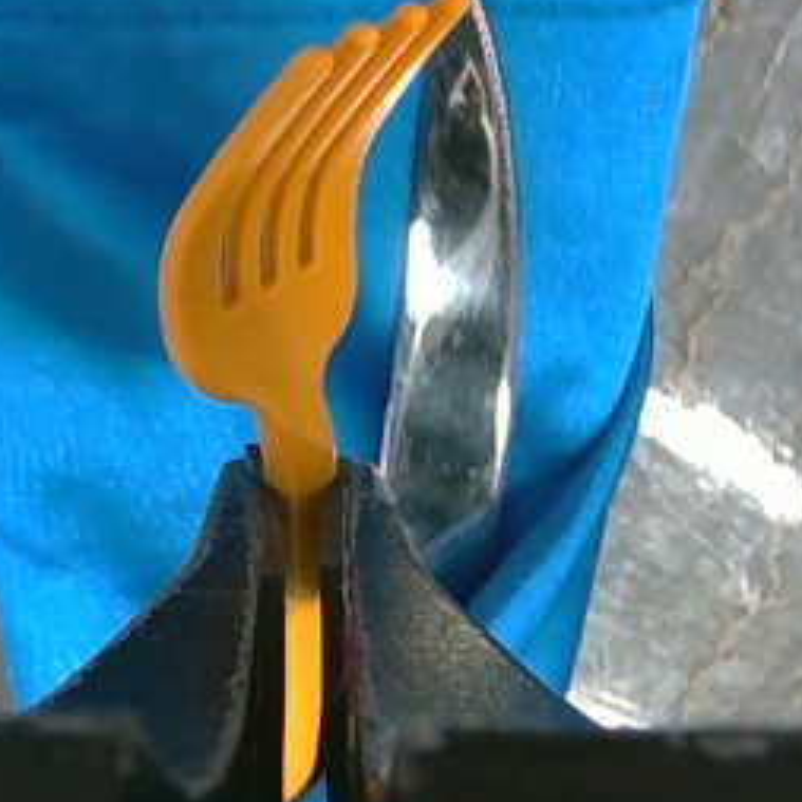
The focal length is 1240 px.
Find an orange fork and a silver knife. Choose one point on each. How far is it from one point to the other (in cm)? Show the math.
Orange fork: pixel (277, 232), depth ≈ 12.6 cm
Silver knife: pixel (454, 293), depth ≈ 16.2 cm
Difference in the image plane ≈ 2.2 cm
Depth difference = 16.2 − 12.6 = 3.6 cm
Distance = √(difference in the image plane² + depth difference²) = √(2.2² + 3.6²) = 4.2 cm
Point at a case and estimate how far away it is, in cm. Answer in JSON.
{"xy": [68, 245], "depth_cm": 15.8}
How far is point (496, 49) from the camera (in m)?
0.149
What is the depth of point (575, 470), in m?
0.183
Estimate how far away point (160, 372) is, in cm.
16.8
